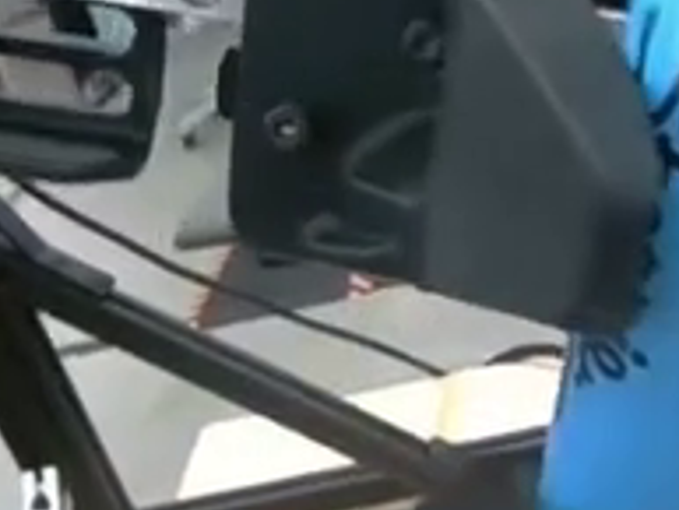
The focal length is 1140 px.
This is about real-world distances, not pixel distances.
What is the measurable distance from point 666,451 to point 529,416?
2.144ft

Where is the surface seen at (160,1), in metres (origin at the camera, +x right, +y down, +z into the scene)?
(-0.021, -0.031, 0.146)

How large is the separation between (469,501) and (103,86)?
9.4 cm

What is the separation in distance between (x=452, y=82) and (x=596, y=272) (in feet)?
0.096

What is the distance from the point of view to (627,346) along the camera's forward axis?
87 millimetres

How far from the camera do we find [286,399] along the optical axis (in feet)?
2.003

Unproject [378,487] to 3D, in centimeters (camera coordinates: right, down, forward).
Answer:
(2.5, 14.0, 68.6)

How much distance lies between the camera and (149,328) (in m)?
0.598

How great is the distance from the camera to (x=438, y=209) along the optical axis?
0.335 feet

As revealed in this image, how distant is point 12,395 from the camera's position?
61.9 centimetres

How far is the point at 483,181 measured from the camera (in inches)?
3.64

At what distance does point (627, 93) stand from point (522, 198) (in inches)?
0.44

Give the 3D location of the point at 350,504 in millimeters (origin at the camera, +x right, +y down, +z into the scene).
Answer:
(8, 151, 689)

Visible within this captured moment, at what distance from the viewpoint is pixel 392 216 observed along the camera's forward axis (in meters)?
0.134

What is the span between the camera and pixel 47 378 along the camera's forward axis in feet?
2.040

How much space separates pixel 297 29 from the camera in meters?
0.132
